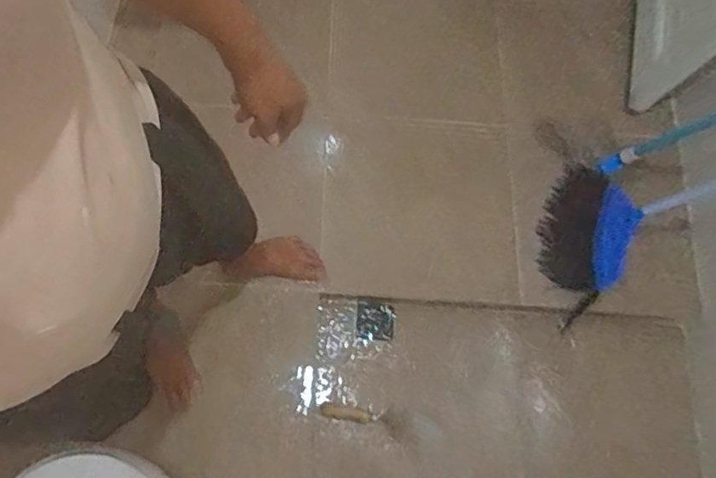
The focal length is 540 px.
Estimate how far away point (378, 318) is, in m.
1.397
